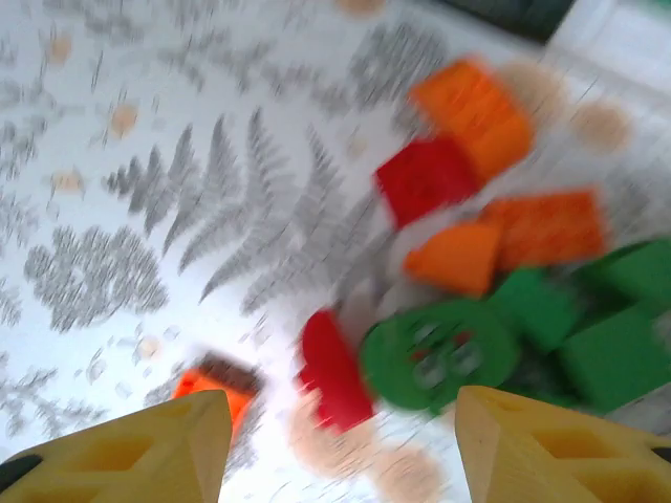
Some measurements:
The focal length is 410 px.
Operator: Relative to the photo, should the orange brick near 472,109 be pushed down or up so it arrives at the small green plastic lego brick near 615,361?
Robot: down
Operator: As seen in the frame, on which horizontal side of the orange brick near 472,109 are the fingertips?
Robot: left
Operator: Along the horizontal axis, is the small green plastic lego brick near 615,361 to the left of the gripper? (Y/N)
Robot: N
